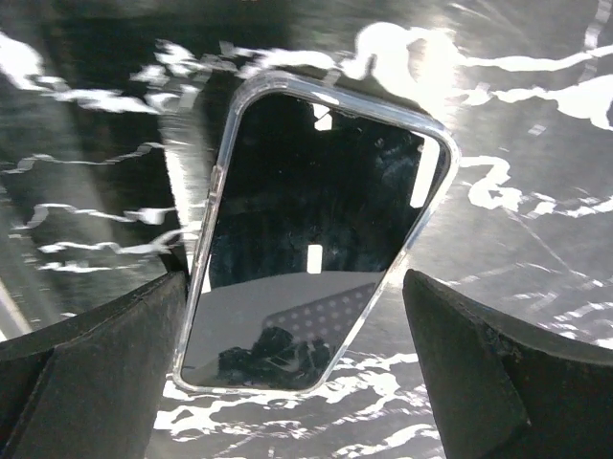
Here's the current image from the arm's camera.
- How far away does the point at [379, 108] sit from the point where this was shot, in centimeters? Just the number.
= 11
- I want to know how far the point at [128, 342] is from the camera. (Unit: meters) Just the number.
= 0.10
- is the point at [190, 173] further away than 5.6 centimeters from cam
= yes
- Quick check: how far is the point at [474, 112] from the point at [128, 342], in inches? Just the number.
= 5
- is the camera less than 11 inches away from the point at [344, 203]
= yes
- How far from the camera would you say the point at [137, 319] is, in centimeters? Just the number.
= 10
